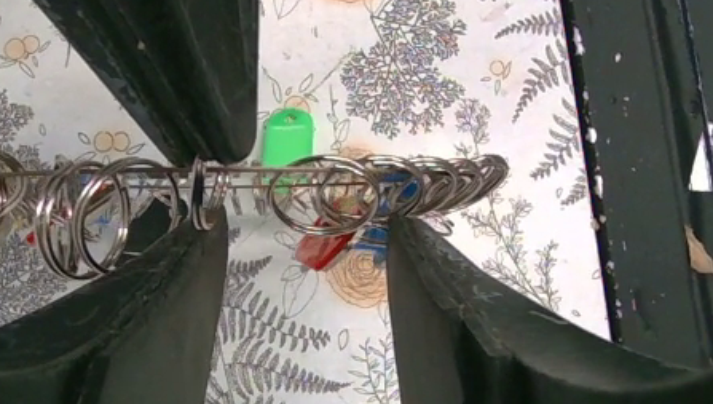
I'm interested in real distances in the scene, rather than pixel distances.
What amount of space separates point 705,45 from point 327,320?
0.24 meters

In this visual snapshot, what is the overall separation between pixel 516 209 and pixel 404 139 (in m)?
0.06

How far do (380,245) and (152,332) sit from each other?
237 mm

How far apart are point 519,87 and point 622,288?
109mm

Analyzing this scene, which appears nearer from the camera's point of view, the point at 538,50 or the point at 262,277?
the point at 262,277

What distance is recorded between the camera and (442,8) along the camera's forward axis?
1.120 feet

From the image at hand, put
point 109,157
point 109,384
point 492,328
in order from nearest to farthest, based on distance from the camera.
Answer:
1. point 109,384
2. point 492,328
3. point 109,157

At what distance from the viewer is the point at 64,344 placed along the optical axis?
0.257ft

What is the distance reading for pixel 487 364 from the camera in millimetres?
74

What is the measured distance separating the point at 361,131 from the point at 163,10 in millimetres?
250

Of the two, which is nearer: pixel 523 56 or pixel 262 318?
pixel 262 318

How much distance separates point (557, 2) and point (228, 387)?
248 mm

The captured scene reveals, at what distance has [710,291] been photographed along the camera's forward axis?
350 mm

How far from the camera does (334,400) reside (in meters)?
0.32

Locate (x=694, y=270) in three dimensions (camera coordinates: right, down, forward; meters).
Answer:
(0.165, 0.033, 0.350)

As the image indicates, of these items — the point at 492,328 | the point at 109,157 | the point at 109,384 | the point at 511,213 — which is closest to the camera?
the point at 109,384

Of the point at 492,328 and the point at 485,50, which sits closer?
the point at 492,328

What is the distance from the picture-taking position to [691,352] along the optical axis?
13.66 inches

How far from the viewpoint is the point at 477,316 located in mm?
91

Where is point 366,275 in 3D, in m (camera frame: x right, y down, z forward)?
(0.004, 0.034, 0.325)

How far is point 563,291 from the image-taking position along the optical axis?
340 millimetres

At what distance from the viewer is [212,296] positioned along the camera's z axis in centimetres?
13.0

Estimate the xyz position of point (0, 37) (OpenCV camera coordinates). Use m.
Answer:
(-0.167, -0.077, 0.306)
